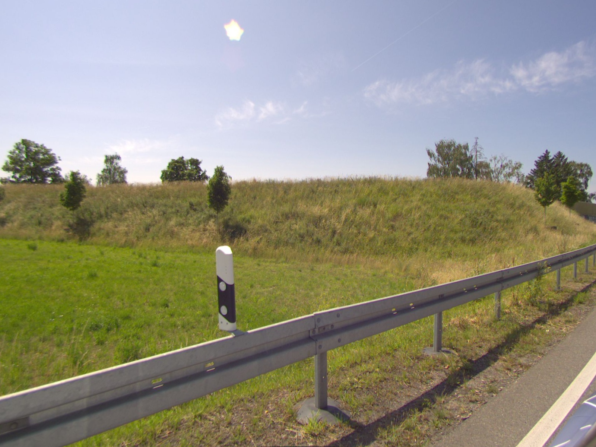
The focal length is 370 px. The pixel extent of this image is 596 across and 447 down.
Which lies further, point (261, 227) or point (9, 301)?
point (261, 227)

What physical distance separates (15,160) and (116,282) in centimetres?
5737

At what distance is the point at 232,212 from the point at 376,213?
13.1 metres

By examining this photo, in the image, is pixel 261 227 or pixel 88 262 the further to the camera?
pixel 261 227

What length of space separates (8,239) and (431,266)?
129ft

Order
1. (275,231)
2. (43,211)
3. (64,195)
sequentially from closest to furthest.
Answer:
(275,231) → (64,195) → (43,211)

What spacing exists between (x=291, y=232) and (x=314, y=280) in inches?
453

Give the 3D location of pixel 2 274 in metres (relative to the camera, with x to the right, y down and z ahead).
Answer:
(-14.39, 2.40, 18.08)

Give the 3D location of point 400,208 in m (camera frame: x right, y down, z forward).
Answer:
(8.72, -1.20, 31.43)

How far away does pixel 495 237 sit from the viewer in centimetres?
2957

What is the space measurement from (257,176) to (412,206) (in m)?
16.4

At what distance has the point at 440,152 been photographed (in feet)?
261

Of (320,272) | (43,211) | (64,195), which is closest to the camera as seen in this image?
(320,272)

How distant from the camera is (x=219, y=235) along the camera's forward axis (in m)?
31.3

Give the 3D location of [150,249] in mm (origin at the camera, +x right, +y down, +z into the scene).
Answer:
(-12308, 2068, 30944)

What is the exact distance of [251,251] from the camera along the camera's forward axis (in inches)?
1126

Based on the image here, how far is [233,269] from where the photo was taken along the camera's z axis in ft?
72.5

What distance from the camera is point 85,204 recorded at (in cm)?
4063

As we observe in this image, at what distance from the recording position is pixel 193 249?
29.9m

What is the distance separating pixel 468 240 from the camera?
92.4 feet

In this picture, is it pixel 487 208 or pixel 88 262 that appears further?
pixel 487 208

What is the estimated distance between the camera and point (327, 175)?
3744cm

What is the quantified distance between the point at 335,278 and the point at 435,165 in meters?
66.5
